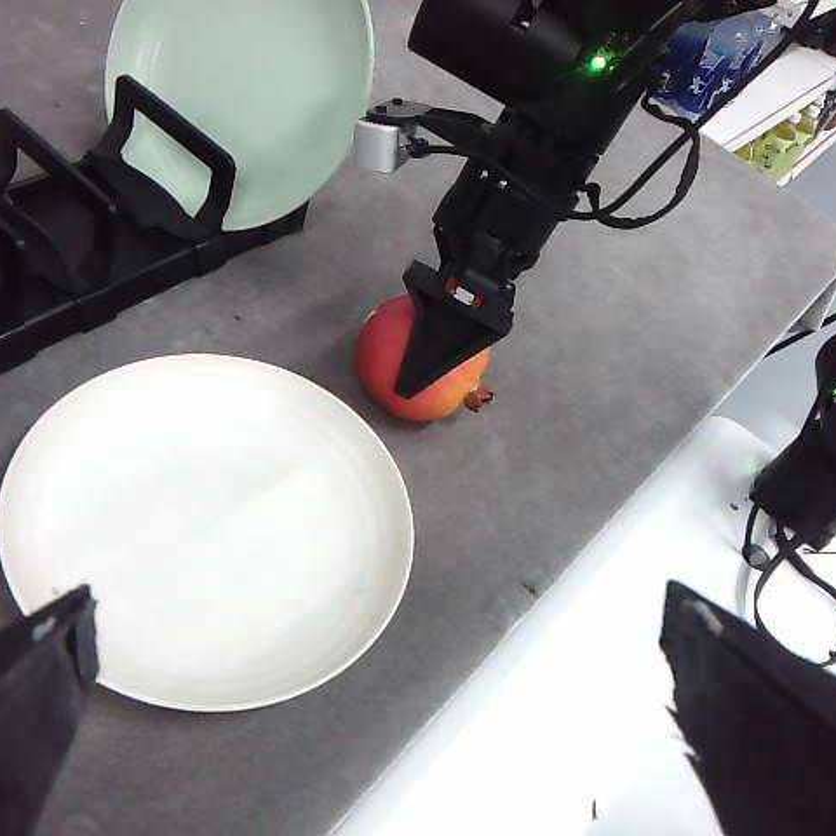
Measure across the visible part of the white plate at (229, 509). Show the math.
Actual span ~ 20.1 cm
Opposite edges: (66, 397), (351, 663)
Apparent span = sqrt((351 - 66)**2 + (663 - 397)**2) = 390 px
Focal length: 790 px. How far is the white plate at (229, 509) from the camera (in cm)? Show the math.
Distance = focal length * actual span / apparent span = 790 * 20.1 / 390 = 40.7 cm
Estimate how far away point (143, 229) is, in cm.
52.8
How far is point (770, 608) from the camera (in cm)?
48.7
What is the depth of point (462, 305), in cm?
42.1
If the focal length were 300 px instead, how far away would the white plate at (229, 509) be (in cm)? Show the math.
Distance = focal length * actual span / apparent span = 300 * 20.1 / 390 = 15.5 cm
